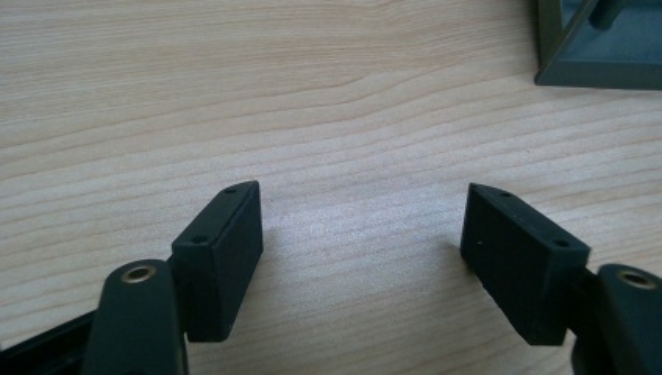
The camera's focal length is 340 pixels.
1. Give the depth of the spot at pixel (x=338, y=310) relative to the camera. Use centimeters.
10.3
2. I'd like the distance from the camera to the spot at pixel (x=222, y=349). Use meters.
0.098
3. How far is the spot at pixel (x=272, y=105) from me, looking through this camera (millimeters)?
140
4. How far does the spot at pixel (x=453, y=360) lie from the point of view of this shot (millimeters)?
97
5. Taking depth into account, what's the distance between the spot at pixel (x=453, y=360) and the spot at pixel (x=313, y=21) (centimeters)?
15.3
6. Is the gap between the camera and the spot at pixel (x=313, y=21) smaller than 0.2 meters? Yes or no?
Yes
